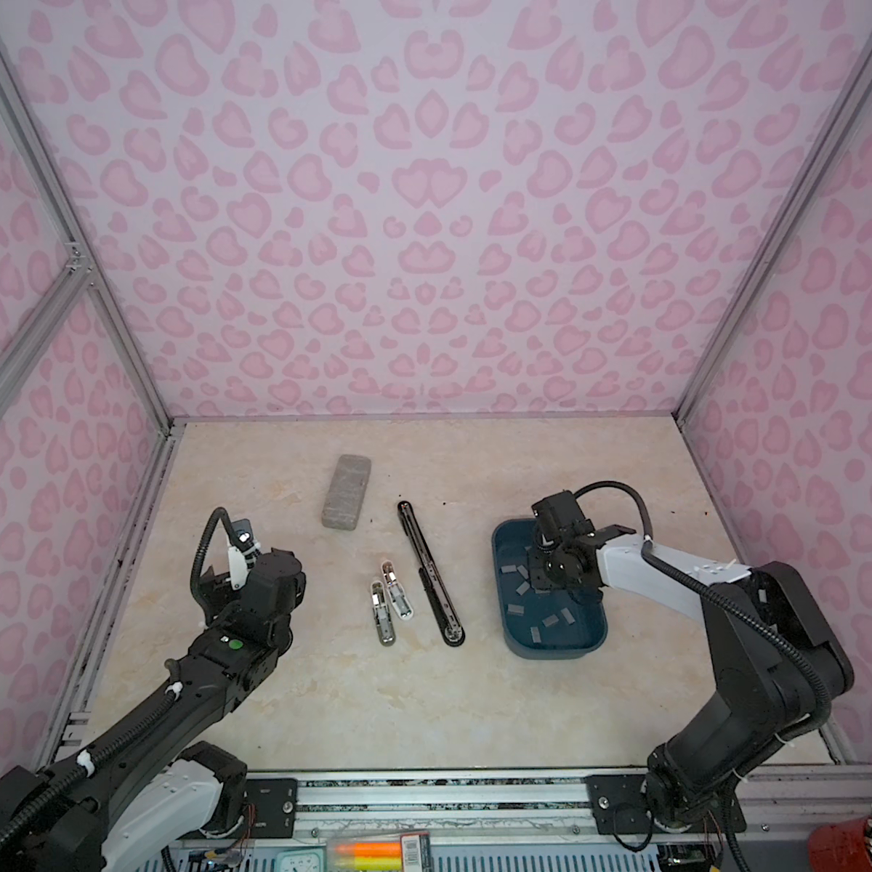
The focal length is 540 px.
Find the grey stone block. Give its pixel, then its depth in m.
(344, 501), 1.051 m
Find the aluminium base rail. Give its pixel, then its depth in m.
(272, 804), 0.749 m
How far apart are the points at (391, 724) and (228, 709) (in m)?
0.325
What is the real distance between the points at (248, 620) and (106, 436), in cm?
61.8
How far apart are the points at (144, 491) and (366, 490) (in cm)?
48.6
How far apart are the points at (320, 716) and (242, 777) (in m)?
0.180
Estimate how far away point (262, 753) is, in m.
0.802
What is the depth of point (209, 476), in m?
1.139
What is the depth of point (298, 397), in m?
1.232
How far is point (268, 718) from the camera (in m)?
0.833
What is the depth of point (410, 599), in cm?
94.6
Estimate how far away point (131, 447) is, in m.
1.148
